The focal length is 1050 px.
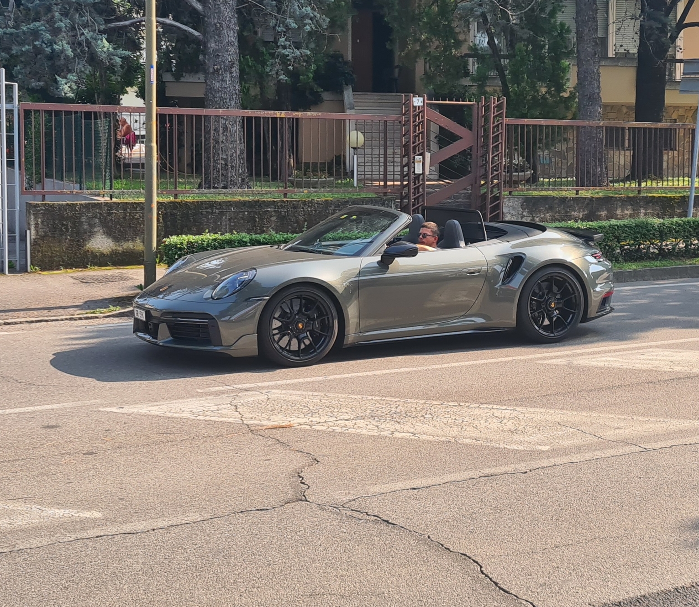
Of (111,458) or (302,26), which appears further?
(302,26)

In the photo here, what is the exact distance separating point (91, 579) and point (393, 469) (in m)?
2.01

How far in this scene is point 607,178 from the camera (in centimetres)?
1992

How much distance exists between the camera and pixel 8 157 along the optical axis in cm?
1516

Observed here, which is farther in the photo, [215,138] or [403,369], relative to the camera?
[215,138]

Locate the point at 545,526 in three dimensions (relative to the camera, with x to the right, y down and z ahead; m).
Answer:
(0.93, 1.05, 4.94)

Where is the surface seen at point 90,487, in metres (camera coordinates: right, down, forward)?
(-1.34, 0.95, 5.57)

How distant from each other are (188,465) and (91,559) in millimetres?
1414

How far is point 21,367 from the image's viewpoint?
8865 millimetres

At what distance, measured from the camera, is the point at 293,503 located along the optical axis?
5310 mm

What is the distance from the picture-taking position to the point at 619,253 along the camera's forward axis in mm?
16391

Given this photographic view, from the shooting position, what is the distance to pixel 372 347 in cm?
966

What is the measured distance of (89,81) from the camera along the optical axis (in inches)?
965

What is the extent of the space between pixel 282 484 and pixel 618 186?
51.6ft

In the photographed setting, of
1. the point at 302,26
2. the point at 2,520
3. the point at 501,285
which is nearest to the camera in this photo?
the point at 2,520

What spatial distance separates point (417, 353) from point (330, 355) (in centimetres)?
77

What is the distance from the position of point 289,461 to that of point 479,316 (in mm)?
3791

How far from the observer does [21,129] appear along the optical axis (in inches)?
581

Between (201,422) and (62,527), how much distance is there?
1958 millimetres

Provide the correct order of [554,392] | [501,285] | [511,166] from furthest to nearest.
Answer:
[511,166] → [501,285] → [554,392]

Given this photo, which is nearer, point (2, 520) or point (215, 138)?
point (2, 520)

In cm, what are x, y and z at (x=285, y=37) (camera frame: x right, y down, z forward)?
(-138, -572, 2233)

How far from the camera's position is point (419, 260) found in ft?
29.8
